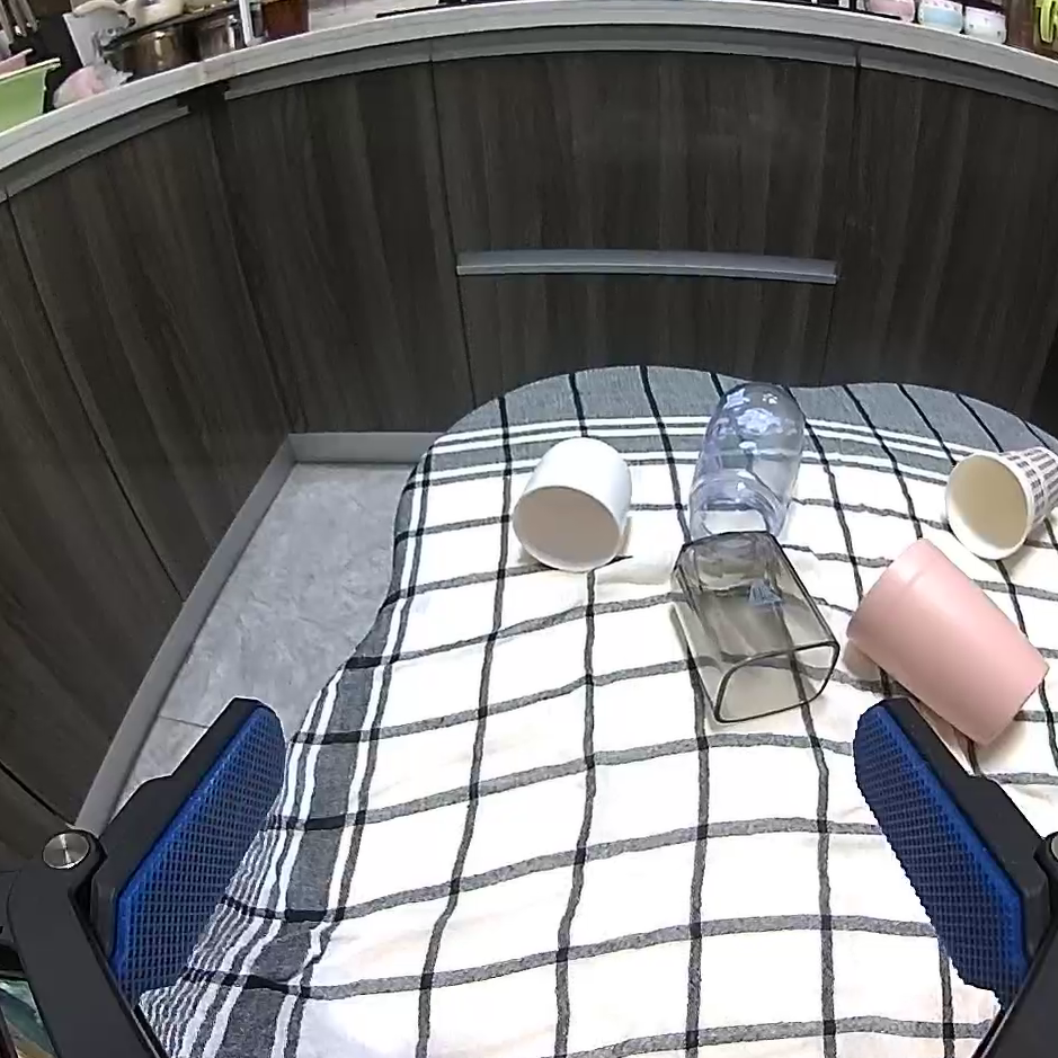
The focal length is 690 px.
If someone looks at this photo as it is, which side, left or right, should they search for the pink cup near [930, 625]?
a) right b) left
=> a) right
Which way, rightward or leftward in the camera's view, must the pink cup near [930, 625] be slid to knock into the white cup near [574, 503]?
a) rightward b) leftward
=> b) leftward
